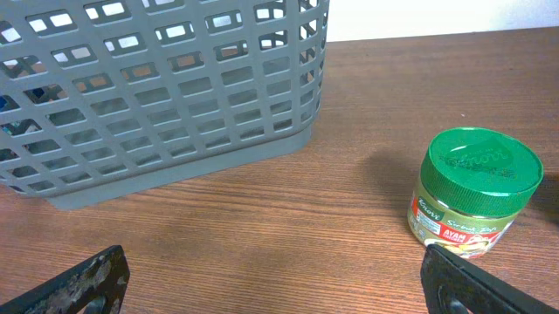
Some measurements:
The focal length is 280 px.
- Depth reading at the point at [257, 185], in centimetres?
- 31.2 cm
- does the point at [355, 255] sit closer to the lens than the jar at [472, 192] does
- no
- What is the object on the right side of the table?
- a small jar with a green lid
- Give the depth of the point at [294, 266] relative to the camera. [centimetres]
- 23.8 cm
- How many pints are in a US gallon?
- 8 pints
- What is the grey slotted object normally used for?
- holding and storing items
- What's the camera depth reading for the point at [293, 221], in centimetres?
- 27.1 cm
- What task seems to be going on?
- probably picking up the small container
